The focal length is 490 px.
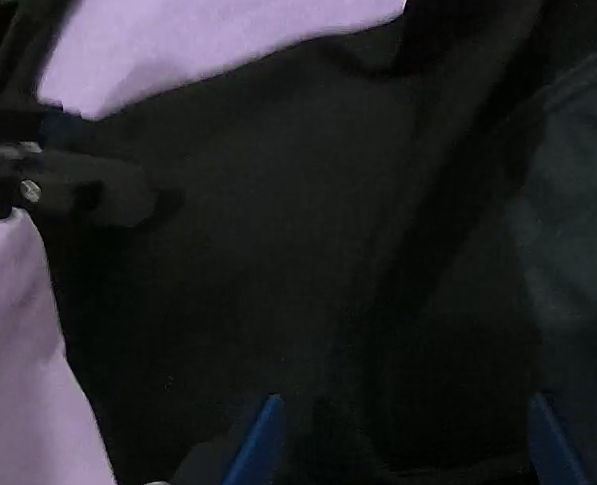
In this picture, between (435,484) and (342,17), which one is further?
(342,17)

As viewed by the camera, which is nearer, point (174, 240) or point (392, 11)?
point (174, 240)

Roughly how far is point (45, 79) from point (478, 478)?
335mm

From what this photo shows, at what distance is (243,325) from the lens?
17.7 cm

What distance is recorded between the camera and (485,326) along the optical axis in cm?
14.3

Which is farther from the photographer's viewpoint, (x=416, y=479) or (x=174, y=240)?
(x=174, y=240)

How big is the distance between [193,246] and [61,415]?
12.3cm

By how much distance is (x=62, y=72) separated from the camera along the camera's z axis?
0.292m

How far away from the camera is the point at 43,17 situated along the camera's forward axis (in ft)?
0.914

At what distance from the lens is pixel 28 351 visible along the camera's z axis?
0.241 meters

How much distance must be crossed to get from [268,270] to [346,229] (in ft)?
0.103

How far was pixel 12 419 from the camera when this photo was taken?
9.25 inches

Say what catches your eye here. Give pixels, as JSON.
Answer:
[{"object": "garment", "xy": [575, 191]}]

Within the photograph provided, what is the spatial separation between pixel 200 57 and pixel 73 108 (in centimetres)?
8.6

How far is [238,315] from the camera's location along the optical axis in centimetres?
17.8

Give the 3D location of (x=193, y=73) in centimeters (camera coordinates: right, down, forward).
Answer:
(-6.2, -9.4, 26.2)

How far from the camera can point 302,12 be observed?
0.849ft

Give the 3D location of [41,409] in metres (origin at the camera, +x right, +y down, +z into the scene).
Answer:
(-0.143, 0.083, 0.230)
